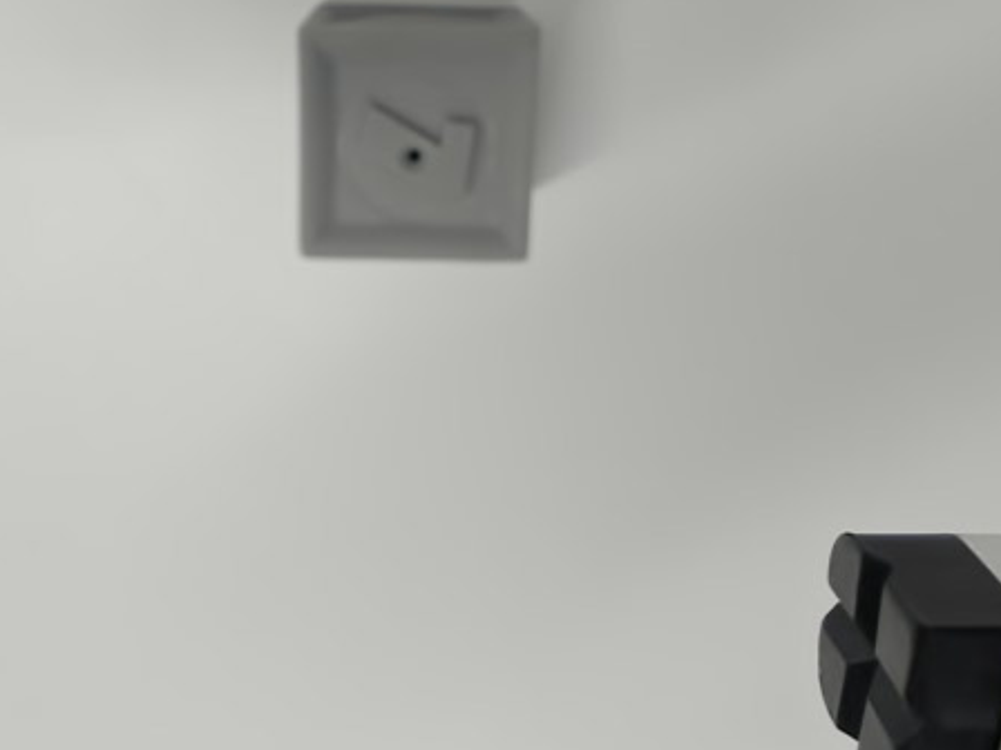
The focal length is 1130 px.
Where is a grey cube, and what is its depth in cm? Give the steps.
Pixel: (418, 92)
Edges: (302, 131), (532, 131)
Size in the image = 532 - 302 = 230 px
Physical size ≈ 5.3 cm
Depth = focal length × physical size / size in the image = 1130 × 5.3 / 230 = 26.0 cm
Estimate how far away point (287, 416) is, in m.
0.337
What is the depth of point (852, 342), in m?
0.325
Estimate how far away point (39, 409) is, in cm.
33.8
